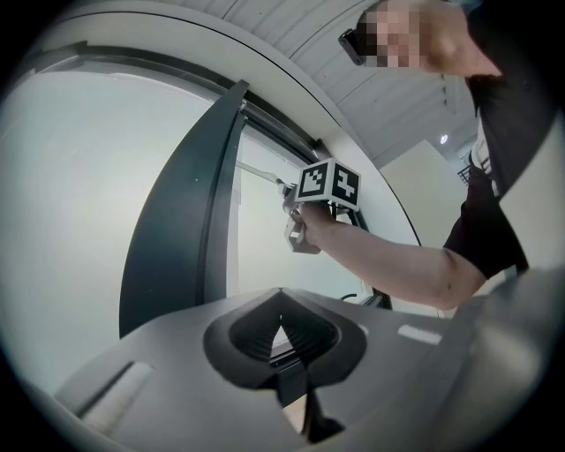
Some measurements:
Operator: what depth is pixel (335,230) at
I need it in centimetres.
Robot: Approx. 19.3 centimetres
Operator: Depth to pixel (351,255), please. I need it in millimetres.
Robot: Approx. 174 millimetres
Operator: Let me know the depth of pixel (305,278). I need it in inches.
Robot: Approx. 14.5 inches
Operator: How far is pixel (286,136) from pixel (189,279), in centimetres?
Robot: Approx. 62.9 centimetres
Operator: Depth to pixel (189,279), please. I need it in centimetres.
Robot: Approx. 11.1 centimetres
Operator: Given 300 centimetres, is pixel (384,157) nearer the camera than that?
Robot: Yes
